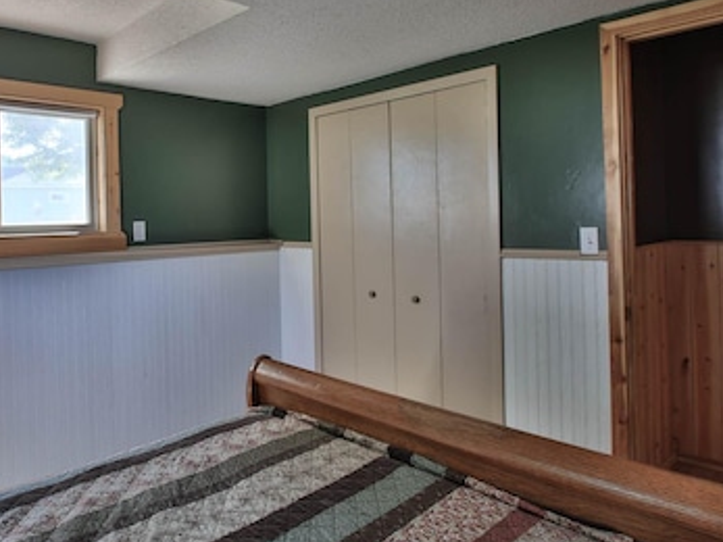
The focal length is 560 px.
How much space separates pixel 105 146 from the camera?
114 inches

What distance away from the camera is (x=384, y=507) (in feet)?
4.45

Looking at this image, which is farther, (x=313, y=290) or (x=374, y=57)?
(x=313, y=290)

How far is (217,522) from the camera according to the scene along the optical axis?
4.18ft

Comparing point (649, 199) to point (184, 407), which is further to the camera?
point (184, 407)

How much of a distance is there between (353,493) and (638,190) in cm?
180

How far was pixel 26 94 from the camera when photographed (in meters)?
2.52

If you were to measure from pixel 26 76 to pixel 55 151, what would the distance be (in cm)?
40

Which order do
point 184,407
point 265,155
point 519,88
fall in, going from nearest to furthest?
point 519,88, point 184,407, point 265,155

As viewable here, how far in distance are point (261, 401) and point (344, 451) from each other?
1.77ft

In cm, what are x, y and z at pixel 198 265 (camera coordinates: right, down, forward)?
(-98, -4, 325)

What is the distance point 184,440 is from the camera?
1.70 m

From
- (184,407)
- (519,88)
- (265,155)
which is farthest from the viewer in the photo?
(265,155)

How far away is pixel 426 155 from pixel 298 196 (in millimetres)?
1035

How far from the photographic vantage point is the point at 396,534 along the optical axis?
1253mm

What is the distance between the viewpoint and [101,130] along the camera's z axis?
2.88m

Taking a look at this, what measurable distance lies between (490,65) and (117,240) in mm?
2119

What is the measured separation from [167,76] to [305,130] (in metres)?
0.98

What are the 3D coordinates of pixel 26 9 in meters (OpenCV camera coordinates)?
(-1.49, -1.16, 2.22)

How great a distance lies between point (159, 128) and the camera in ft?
10.4

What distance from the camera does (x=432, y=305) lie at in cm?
302

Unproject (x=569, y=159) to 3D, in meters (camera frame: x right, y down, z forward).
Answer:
(0.86, -0.48, 2.45)

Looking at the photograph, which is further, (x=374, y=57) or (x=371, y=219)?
(x=371, y=219)
